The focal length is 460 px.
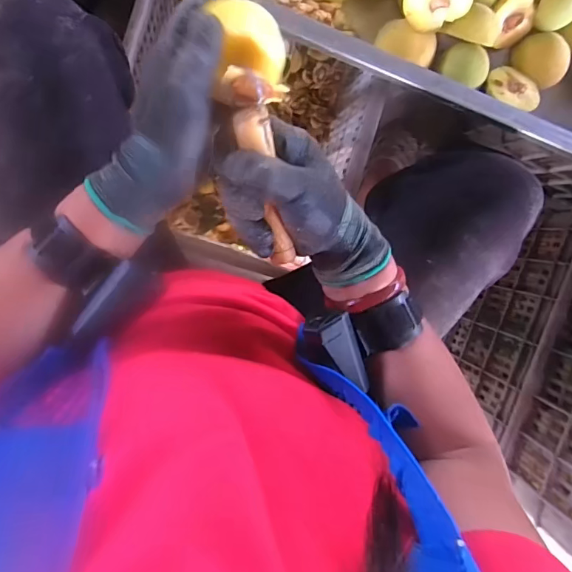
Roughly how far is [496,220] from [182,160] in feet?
1.042

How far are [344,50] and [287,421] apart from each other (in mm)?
380

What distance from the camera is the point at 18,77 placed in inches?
14.32

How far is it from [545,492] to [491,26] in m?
0.609

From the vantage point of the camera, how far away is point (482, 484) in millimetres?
332

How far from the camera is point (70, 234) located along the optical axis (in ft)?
0.963

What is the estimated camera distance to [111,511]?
19.4 centimetres

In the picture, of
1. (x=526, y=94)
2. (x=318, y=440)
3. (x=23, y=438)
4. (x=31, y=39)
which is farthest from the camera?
(x=526, y=94)

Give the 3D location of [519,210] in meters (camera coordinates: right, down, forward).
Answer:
(0.224, -0.076, 0.447)

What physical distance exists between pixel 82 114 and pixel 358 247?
27.8cm

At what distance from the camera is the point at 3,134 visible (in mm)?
382

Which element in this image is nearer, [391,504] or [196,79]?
[391,504]

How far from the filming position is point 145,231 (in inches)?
12.86

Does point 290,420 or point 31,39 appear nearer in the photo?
point 290,420

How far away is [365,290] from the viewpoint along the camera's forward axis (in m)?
0.360

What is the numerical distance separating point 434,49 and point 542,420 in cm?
55.3

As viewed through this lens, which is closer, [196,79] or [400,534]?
[400,534]

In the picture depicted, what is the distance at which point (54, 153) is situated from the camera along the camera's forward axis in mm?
405

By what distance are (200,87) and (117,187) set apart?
8.4 cm

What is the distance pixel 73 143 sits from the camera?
0.409m

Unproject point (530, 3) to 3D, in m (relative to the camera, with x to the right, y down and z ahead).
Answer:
(0.265, -0.309, 0.485)

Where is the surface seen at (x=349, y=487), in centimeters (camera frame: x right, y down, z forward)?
(3.0, 9.6, 23.3)

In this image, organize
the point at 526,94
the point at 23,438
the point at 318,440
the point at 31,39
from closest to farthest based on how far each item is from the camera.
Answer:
the point at 23,438 < the point at 318,440 < the point at 31,39 < the point at 526,94
